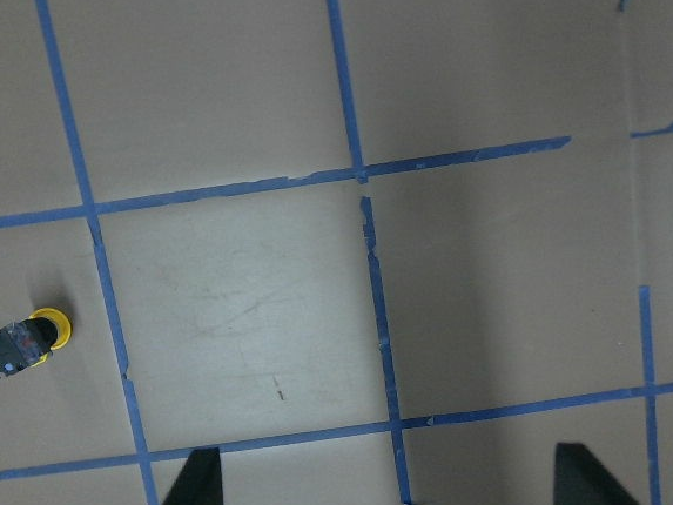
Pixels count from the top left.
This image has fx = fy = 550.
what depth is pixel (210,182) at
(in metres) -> Roughly 0.472 metres
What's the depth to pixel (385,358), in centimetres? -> Roughly 49.9 centimetres
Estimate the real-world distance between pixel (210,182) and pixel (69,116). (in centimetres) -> Roughly 12.7 centimetres
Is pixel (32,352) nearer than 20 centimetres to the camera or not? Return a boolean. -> False
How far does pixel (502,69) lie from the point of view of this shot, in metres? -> Roughly 0.454 metres
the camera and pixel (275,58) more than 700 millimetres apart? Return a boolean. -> False
